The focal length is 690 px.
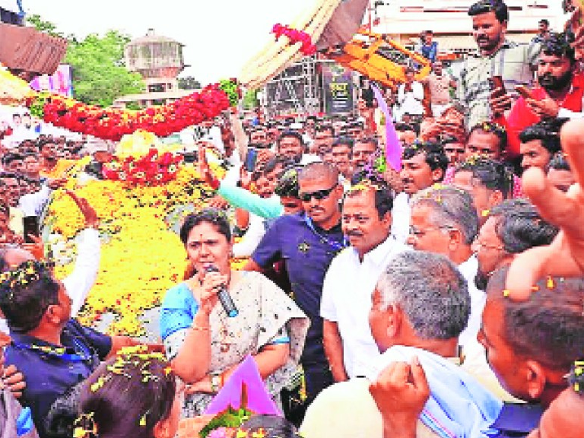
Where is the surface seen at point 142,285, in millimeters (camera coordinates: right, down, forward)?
(-1332, 593, 6103)

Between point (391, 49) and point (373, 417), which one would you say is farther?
point (391, 49)

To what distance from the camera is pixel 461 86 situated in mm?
5550

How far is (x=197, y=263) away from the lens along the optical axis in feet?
10.1

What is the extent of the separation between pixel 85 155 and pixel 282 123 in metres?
5.58

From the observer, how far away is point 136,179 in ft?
27.7

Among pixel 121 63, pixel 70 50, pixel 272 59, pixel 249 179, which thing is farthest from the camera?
pixel 121 63

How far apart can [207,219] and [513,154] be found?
2460 millimetres

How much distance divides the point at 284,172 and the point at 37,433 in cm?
255

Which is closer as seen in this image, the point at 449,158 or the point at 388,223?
the point at 388,223

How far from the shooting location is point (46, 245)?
6772mm

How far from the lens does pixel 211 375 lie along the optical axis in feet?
9.45

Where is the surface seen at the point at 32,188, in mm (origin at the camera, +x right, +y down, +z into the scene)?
(-3112, -360, 8204)

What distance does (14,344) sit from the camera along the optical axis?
105 inches

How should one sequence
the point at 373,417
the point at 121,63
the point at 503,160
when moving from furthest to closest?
1. the point at 121,63
2. the point at 503,160
3. the point at 373,417

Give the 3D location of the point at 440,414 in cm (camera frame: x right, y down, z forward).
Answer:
(38, 51, 177)

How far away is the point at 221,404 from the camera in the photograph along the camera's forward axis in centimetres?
207

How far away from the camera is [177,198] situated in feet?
27.6

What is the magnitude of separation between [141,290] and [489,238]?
4056 millimetres

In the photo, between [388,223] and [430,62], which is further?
[430,62]

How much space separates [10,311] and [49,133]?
1670 cm

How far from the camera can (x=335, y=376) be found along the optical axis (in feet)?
10.7

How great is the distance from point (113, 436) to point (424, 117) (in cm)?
612
